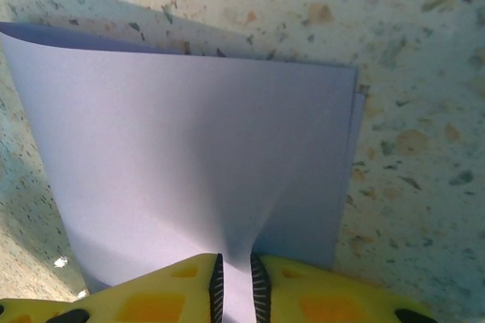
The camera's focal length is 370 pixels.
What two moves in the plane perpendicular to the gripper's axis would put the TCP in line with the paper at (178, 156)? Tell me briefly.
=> Move 1.5 centimetres to the left and 2.9 centimetres up.
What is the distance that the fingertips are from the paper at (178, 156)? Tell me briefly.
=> 3.3 centimetres away.
